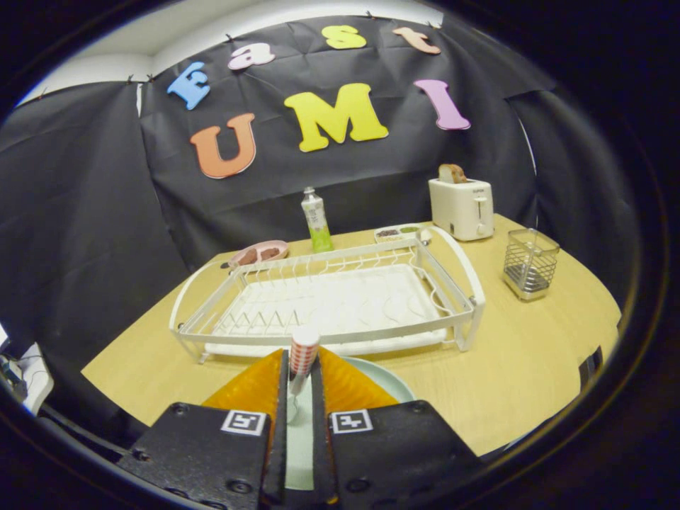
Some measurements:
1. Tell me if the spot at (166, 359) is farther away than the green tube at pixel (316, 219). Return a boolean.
false
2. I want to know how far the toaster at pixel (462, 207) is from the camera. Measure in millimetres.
518
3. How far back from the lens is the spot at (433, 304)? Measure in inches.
13.0
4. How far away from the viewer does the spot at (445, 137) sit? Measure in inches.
29.1
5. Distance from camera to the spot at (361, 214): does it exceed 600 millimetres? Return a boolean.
true
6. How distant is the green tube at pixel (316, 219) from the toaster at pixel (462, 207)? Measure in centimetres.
39.8
